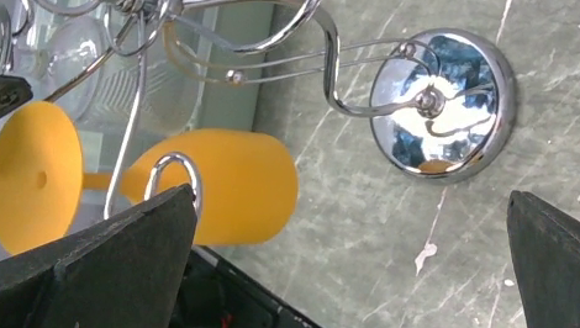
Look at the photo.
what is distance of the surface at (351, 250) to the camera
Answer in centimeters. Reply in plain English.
Relative to the camera, the surface at (351, 250) sits at a depth of 56.0 cm.

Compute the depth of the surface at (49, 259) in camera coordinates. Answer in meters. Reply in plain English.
Looking through the camera, the surface at (49, 259) is about 0.099 m away.

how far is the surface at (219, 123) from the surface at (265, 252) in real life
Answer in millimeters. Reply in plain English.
In the real scene, the surface at (265, 252) and the surface at (219, 123) are separated by 159 mm, point to point.

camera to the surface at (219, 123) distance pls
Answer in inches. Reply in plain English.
The surface at (219, 123) appears at a camera distance of 23.8 in.

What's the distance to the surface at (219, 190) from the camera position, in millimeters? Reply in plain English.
From the viewpoint of this photo, the surface at (219, 190) is 339 mm away.

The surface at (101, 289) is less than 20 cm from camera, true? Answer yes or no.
yes

